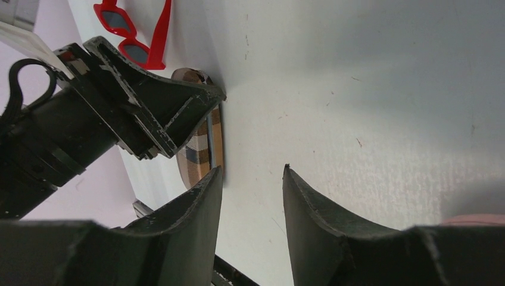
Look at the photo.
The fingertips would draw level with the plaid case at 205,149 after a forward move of 9 centimeters.
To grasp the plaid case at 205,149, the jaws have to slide left.
